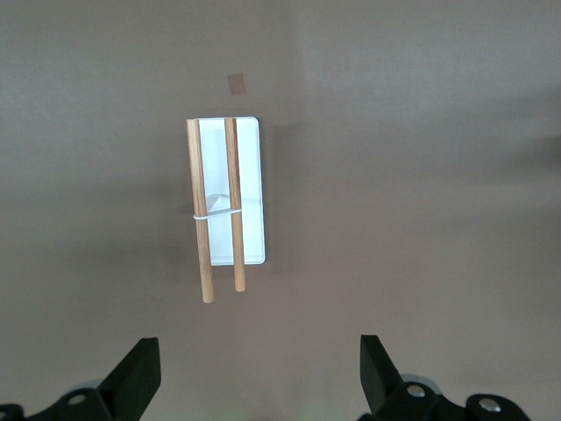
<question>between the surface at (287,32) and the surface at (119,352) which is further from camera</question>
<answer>I think the surface at (119,352).</answer>
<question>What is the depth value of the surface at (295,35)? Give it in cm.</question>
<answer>Roughly 49.8 centimetres.</answer>
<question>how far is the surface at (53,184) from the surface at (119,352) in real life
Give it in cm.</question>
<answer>Just about 32.1 centimetres.</answer>
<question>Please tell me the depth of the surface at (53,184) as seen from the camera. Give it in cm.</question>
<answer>54.5 centimetres from the camera.</answer>
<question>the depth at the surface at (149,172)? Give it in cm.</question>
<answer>Around 54.3 centimetres.</answer>
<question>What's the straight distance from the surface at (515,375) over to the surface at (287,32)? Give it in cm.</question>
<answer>Looks like 75.3 centimetres.</answer>
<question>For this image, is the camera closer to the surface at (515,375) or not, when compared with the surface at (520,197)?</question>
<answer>No.</answer>
